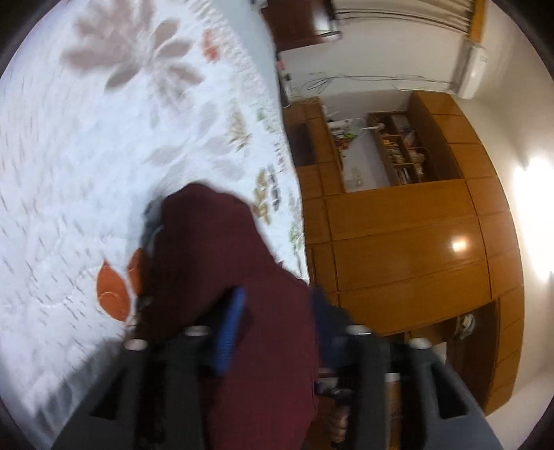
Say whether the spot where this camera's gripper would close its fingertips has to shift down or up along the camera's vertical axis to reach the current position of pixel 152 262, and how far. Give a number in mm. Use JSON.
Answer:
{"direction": "up", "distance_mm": 21}

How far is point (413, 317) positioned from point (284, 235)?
4.806 ft

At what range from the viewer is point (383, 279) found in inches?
53.78

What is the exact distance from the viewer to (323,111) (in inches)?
72.98

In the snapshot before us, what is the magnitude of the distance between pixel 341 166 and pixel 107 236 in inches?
78.66

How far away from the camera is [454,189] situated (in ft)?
4.429

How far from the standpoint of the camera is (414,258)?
52.88 inches

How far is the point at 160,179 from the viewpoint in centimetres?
10.9

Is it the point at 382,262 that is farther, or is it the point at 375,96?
the point at 375,96

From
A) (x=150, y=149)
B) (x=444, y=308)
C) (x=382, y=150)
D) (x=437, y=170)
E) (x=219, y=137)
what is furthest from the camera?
(x=382, y=150)

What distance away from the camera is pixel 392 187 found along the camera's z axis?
4.925 feet

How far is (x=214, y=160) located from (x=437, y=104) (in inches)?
108.59

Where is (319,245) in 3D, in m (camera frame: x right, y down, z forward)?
(0.313, 0.066, 1.538)

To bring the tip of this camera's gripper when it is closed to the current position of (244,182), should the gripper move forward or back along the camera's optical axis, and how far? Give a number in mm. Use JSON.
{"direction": "forward", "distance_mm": 110}

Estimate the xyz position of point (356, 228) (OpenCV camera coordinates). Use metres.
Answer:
(0.591, -0.054, 1.497)

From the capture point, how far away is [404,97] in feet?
5.966

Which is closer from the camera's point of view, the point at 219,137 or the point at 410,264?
the point at 219,137

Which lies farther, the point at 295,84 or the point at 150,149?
the point at 295,84

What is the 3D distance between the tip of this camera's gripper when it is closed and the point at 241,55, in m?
0.437

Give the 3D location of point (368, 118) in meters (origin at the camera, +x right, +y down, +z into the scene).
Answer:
(1.154, -1.484, 2.200)

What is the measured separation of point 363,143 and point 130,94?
2721mm

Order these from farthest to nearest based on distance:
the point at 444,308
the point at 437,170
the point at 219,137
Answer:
the point at 437,170
the point at 444,308
the point at 219,137

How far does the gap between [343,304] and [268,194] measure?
1293 mm

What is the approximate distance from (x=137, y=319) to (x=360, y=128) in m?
2.744

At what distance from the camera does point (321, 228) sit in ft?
5.134

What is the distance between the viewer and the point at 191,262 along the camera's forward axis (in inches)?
3.56

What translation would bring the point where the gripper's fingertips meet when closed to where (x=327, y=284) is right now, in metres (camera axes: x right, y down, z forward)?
(0.358, 0.309, 1.324)
